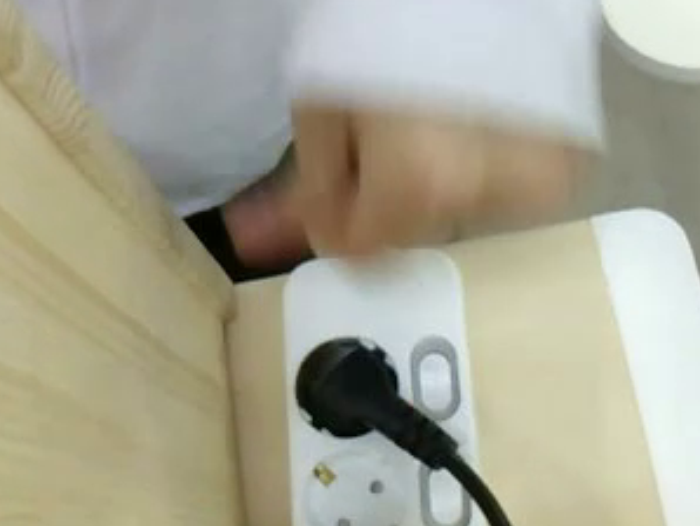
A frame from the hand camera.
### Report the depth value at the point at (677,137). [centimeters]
143.5 centimeters

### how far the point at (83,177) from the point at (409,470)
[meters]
0.150 meters

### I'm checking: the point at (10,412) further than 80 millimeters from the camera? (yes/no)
yes

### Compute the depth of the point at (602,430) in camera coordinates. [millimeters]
322 millimeters

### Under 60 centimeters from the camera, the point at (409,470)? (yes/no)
yes

